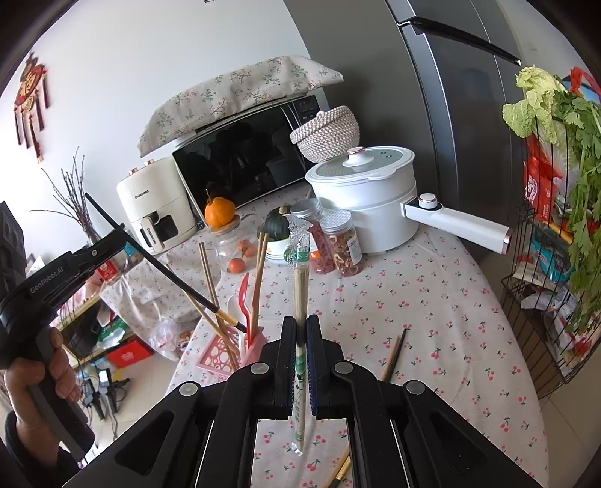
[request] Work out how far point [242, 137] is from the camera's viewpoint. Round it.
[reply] 0.56 m
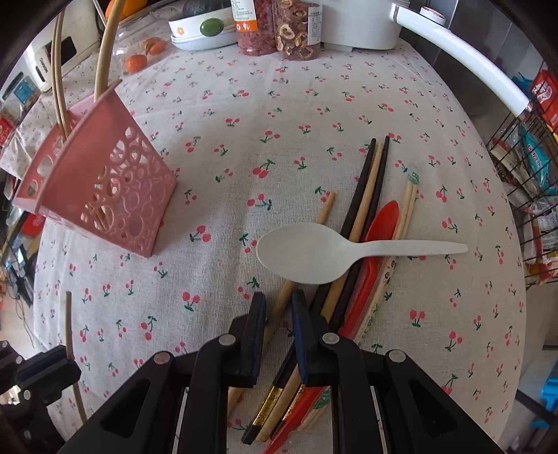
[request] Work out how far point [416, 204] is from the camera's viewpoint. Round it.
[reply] 0.14 m
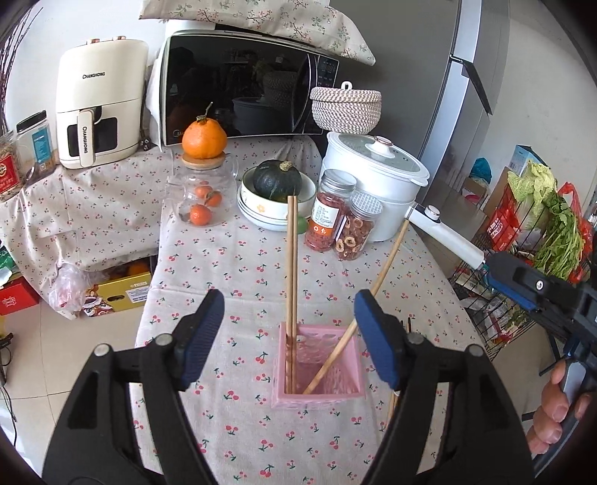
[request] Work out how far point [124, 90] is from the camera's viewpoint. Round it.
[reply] 0.32 m
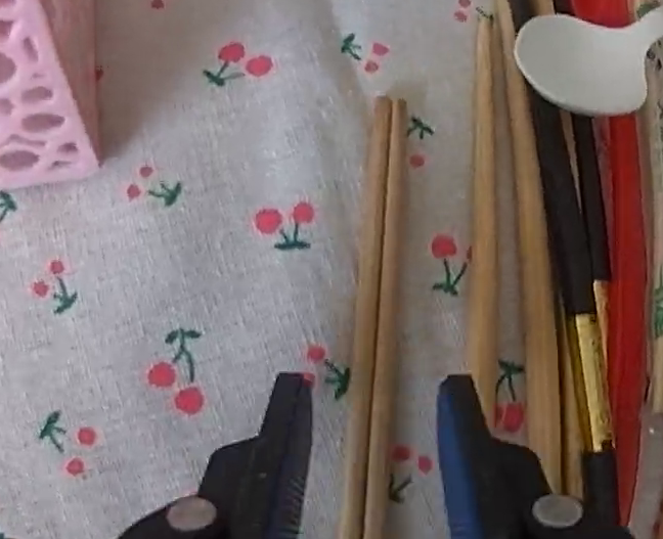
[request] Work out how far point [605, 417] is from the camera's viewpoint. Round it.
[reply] 0.14 m
